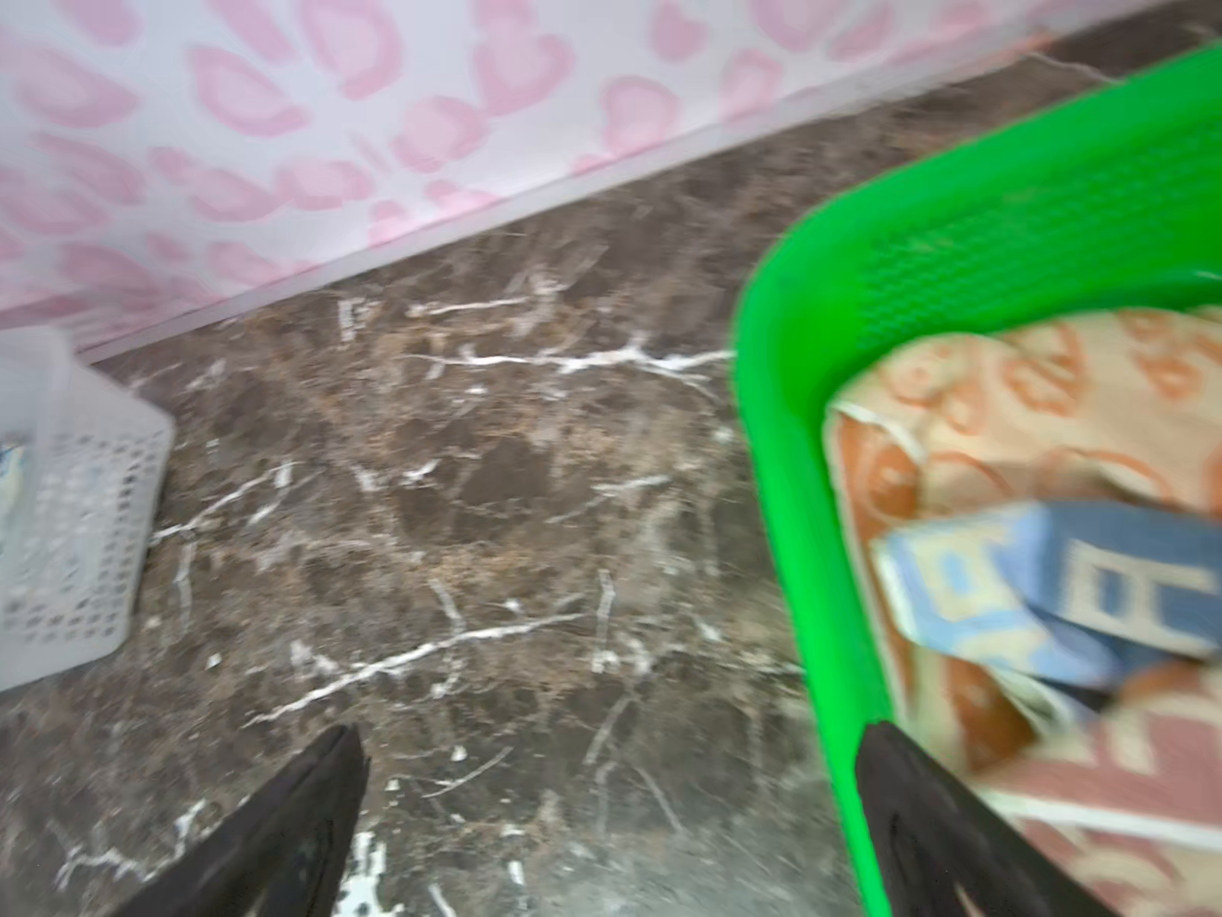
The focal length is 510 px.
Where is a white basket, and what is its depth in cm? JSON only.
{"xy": [2, 387], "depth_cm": 46.6}
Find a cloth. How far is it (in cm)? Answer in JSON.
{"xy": [1158, 409], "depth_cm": 21.7}
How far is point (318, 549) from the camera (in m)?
0.387
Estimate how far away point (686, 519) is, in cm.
30.0
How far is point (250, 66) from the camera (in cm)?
31.4
